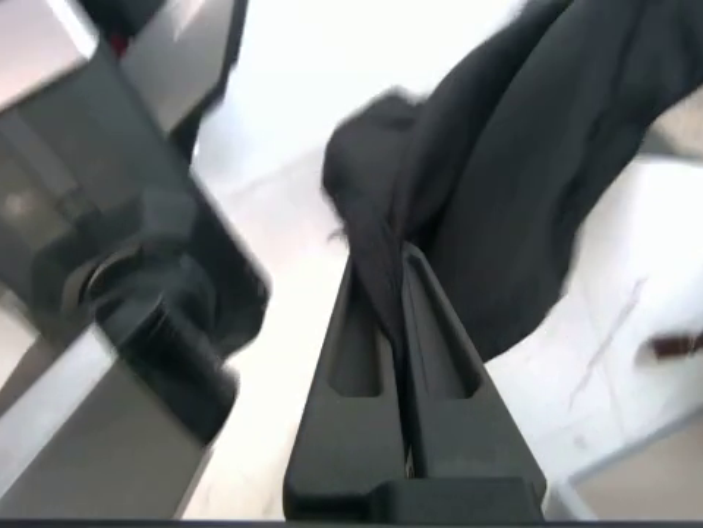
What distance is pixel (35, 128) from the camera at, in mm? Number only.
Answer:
292
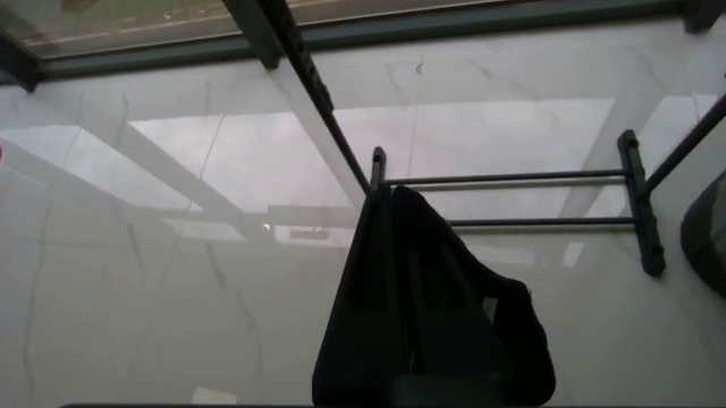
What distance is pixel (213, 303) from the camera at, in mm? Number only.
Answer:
1156
